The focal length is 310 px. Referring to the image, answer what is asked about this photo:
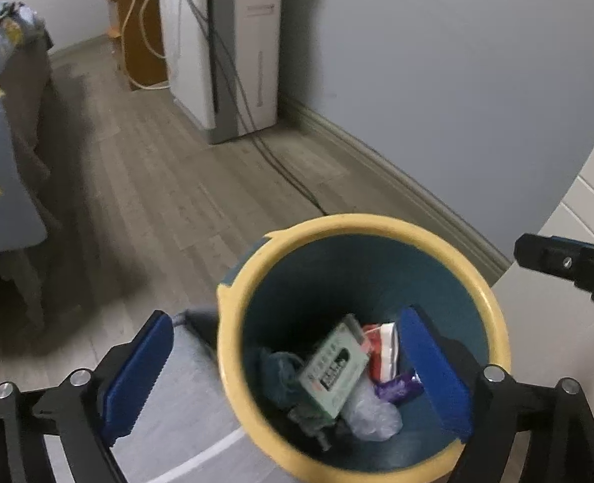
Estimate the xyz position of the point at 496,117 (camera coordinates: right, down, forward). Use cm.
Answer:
(36.2, -21.8, 43.8)

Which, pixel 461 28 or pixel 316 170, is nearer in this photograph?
pixel 461 28

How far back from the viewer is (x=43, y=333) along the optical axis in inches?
17.00

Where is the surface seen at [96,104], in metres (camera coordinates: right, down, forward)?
(-0.863, -0.582, 1.029)

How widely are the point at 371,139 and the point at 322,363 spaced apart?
1.872ft

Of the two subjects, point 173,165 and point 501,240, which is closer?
point 501,240

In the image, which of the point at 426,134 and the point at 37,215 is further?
the point at 426,134

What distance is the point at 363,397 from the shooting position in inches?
13.86

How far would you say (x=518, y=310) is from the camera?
40.7 cm

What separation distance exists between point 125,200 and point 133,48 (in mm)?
801

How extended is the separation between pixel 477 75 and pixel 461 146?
149mm

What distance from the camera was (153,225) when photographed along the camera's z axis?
63.3 centimetres

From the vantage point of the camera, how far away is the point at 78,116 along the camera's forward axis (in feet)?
3.175

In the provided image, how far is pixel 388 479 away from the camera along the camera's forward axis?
15.9cm

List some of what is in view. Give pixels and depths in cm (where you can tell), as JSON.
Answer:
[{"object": "green box", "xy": [331, 372], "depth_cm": 34.7}, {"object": "clear plastic bag", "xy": [371, 417]}, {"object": "red-white wrapper", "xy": [381, 346], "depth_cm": 39.0}, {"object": "white appliance", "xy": [233, 38], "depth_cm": 63.8}, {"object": "grey mat", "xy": [168, 429], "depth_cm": 19.7}, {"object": "purple wrapper", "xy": [398, 387], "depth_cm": 35.1}]

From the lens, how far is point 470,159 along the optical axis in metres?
0.528

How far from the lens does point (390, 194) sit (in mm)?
737

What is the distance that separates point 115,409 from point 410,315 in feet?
0.329
